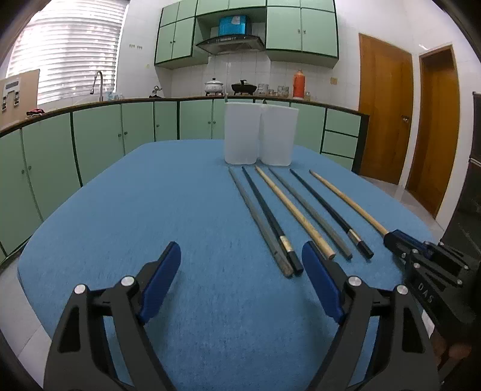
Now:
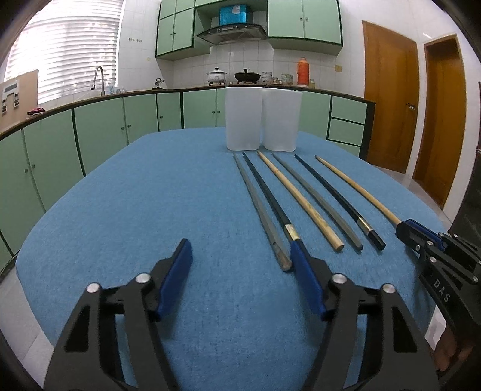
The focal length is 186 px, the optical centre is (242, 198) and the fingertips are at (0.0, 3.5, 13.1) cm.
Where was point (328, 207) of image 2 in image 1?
[321, 220]
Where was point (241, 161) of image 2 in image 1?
[238, 175]
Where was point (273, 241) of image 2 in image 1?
[274, 250]
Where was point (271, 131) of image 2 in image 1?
[268, 146]
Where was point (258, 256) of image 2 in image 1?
[259, 264]
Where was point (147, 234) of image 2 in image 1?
[152, 242]
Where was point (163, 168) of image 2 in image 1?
[163, 180]
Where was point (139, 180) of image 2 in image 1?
[140, 190]
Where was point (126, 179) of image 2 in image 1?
[127, 189]
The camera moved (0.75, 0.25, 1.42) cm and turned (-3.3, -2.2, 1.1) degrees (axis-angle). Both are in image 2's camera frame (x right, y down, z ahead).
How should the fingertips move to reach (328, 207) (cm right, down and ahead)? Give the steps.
Same point in image 1: (321, 220)
Lens distortion: small
With the camera's turn undone = (321, 220) rotated by (3.3, 2.2, -1.1) degrees = (329, 208)
Disparity in x = 329 - 328 = 1 px, too small to triangulate
Depth ≈ 16.8 cm
Right of the camera ≈ 8.4 cm
Down from the camera ≈ 0.8 cm
Offset = (right, down, depth) - fingertips = (8.4, 0.8, 16.8) - (0.0, 3.5, 13.1) = (8.4, -2.7, 3.7) cm
If I closed now, would that point be between the fingertips? no
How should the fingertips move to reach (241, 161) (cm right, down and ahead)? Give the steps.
Same point in image 1: (238, 175)
Lens distortion: small
With the camera's turn undone = (238, 175) rotated by (3.3, 2.2, -1.1) degrees = (245, 164)
Disparity in x = 245 - 241 = 4 px, too small to triangulate
Depth ≈ 28.8 cm
Right of the camera ≈ -0.1 cm
Down from the camera ≈ -5.9 cm
Offset = (right, down, depth) - fingertips = (-0.1, -5.9, 28.8) - (0.0, 3.5, 13.1) = (-0.1, -9.4, 15.7) cm
If I closed now, would that point be between the fingertips? no
